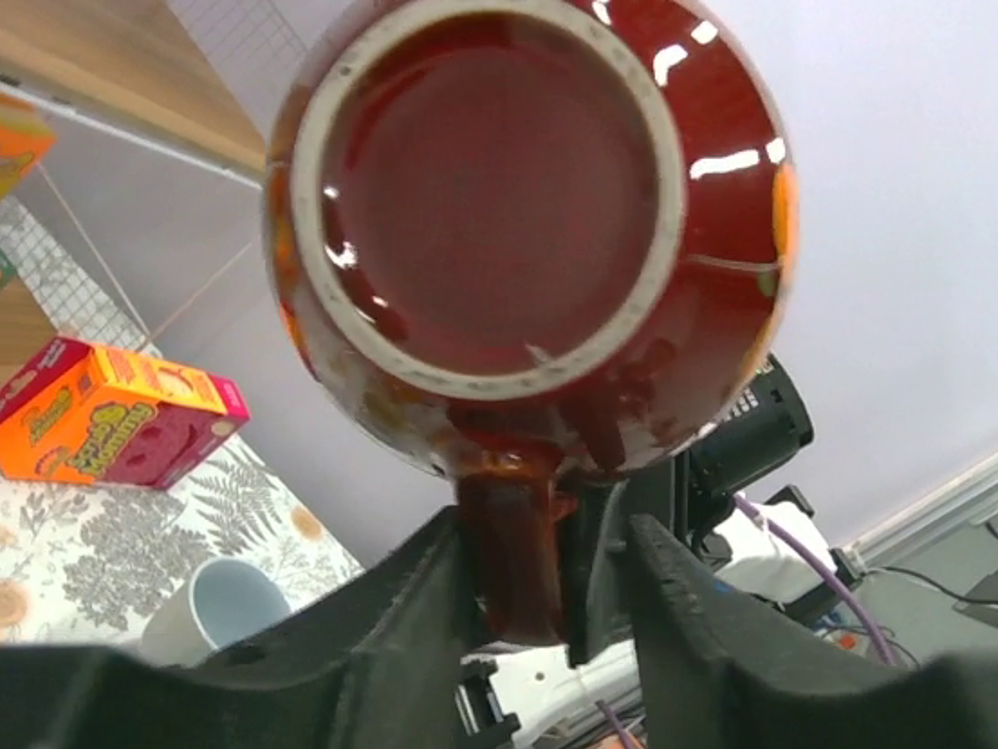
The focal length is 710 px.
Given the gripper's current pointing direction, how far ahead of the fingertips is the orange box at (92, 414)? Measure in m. Ignoring sideways offset, the orange box at (92, 414) is ahead of the fingertips along the gripper's pointing direction by 0.230 m.
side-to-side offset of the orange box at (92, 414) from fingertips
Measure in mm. Laterally, the orange box at (92, 414) lies away from the gripper tips by 309 mm left.
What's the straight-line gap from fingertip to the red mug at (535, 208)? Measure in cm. The gap from the gripper tips to the red mug at (535, 208) is around 7.3 cm.
